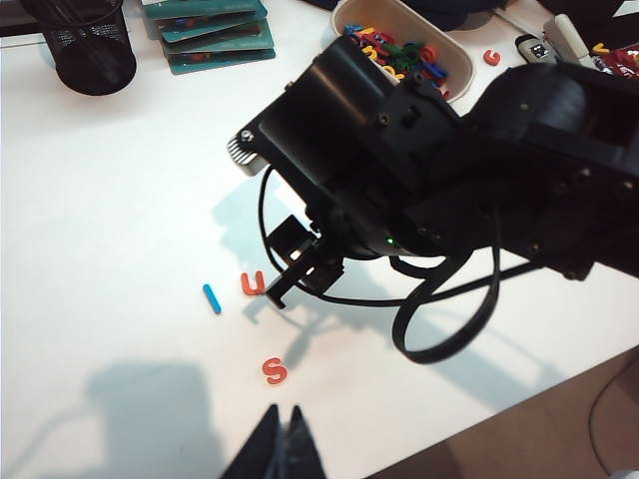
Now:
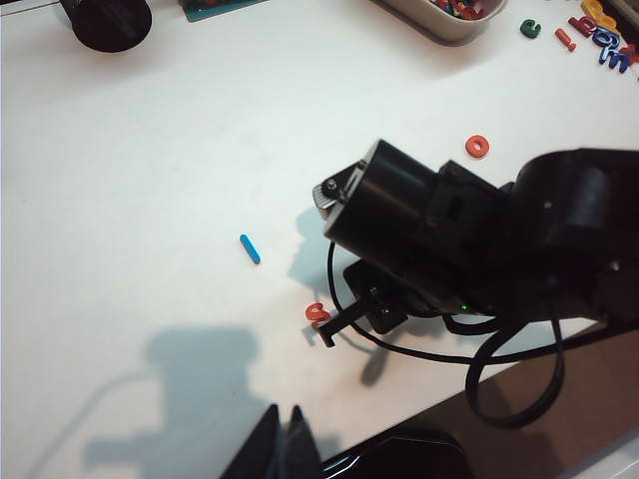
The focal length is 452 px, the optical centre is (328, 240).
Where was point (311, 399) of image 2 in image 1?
hidden
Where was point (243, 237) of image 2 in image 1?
[206, 286]
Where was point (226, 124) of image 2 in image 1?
[199, 174]
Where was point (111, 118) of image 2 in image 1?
[84, 159]
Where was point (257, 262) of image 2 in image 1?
[217, 312]
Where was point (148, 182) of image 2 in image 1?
[114, 224]
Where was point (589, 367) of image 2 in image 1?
[537, 432]
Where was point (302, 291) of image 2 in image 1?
[260, 345]
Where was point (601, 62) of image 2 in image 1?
hidden
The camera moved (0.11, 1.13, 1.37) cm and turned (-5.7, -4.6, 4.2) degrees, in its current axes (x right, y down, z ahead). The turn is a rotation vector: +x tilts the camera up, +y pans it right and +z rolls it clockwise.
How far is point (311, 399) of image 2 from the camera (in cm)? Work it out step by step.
Same point in image 1: hidden, so can't triangulate
Depth by eye ≈ 40.3 cm
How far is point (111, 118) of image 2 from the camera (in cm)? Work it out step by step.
Same point in image 1: (84, 159)
Lens distortion: small
With the camera's turn undone = (84, 159) rotated by (5.7, 4.6, -4.2) degrees = (118, 132)
Disparity in y = 132 − 118 = 14 px
Pixels from centre = 132 − 240 = -108 px
Depth = (focal length × move down − pixels from centre × move ahead) / disparity = (452 × 1.13 − (-108) × 1.37) / 14 = (510.76 − (-147.96)) / 14 = 658.72 / 14 = 47.1 cm
